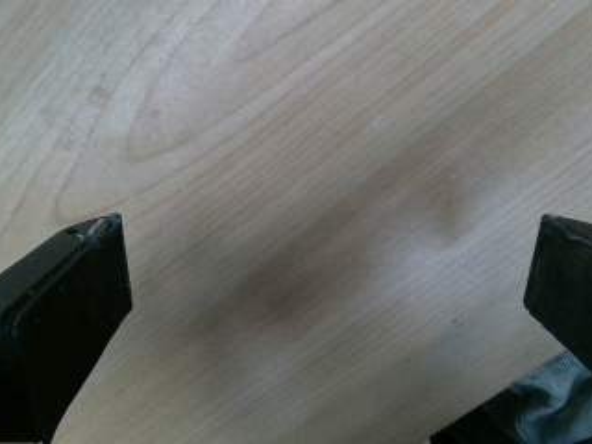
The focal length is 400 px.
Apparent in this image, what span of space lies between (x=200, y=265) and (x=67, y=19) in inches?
2.88

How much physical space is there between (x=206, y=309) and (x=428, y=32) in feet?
0.322

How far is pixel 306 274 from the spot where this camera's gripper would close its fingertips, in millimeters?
15

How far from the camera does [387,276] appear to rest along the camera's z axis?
0.119m

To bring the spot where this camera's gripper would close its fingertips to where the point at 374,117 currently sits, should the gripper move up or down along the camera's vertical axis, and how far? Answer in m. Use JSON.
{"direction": "up", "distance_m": 0.030}

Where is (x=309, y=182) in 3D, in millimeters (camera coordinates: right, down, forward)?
(4, -11, 111)

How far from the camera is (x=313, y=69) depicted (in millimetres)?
104

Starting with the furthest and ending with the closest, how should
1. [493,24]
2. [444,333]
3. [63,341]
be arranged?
[444,333], [493,24], [63,341]

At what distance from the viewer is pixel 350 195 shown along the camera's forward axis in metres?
0.112

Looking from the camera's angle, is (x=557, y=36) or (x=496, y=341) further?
(x=496, y=341)

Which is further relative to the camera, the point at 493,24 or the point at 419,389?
the point at 419,389

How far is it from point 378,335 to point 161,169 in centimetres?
8.1

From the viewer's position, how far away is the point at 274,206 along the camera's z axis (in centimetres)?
11.3

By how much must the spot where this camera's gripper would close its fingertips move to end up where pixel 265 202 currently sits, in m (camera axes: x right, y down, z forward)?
(-0.015, -0.007, 0.001)

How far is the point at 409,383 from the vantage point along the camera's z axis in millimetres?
129

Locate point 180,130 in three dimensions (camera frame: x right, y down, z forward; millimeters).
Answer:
(-31, -25, 107)

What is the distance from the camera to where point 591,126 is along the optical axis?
108mm

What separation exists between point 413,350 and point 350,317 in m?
0.023

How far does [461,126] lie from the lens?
0.354 ft

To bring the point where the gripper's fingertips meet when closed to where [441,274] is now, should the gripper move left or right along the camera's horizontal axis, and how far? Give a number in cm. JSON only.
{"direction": "right", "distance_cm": 3.6}

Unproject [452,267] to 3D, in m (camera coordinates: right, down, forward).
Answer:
(0.046, 0.013, 0.118)

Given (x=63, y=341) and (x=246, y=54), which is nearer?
(x=63, y=341)

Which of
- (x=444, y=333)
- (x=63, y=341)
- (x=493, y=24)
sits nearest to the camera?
(x=63, y=341)

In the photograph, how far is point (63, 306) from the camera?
6.6 centimetres

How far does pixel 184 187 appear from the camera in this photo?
0.365 ft

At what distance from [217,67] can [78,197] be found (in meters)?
0.053
